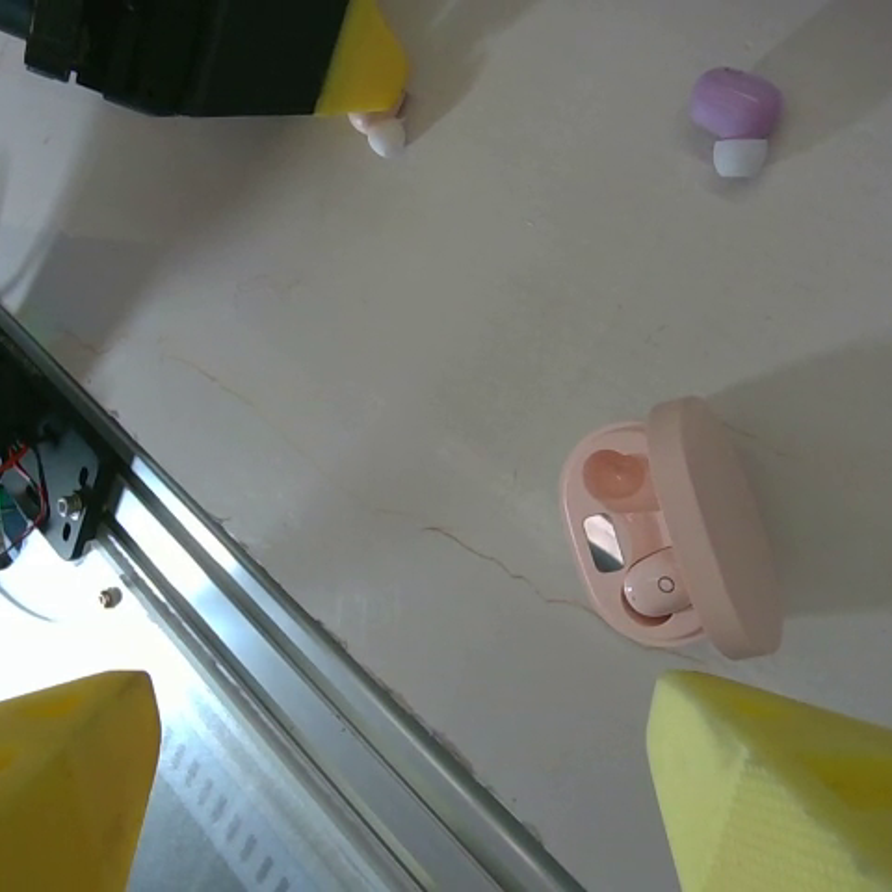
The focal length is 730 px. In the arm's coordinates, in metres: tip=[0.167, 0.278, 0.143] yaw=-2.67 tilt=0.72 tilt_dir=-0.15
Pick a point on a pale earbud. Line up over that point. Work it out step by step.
Pale earbud: at (655, 590)
Going straight down, the gripper lands at: (657, 553)
Error right in the picture ≈ 0.000 m
Error up in the picture ≈ -0.008 m
Picture right, in the arm's axes = (cos(yaw), sin(yaw)) = (cos(-2.67), sin(-2.67)) = (-0.891, -0.454)
Picture up, in the arm's axes = (-sin(yaw), cos(yaw)) = (0.454, -0.891)
Move = error right × picture right + error up × picture up = 0.000 × (-0.891, -0.454) + (-0.008) × (0.454, -0.891) = (-0.004, 0.007) m
Target = tip + move = (0.167, 0.278) + (-0.004, 0.007) = (0.163, 0.285) m
Length of the move = √((-0.004)² + 0.007²) = 0.008 m
Lined up to begin with (within 0.02 m)? 0.008 < 0.02, so yes
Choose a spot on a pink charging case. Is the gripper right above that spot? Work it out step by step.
Pink charging case: at (660, 484)
Going straight down, the gripper lands at: (657, 553)
Error right in the picture ≈ 0.009 m
Error up in the picture ≈ 0.022 m
Picture right, in the arm's axes = (cos(yaw), sin(yaw)) = (cos(-2.67), sin(-2.67)) = (-0.891, -0.454)
Picture up, in the arm's axes = (-sin(yaw), cos(yaw)) = (0.454, -0.891)
Move = error right × picture right + error up × picture up = 0.009 × (-0.891, -0.454) + 0.022 × (0.454, -0.891) = (0.002, -0.024) m
Target = tip + move = (0.167, 0.278) + (0.002, -0.024) = (0.169, 0.254) m
Length of the move = √(0.002² + (-0.024)²) = 0.024 m
Lined up (within 0.02 m)? 0.024 ≥ 0.02, so no
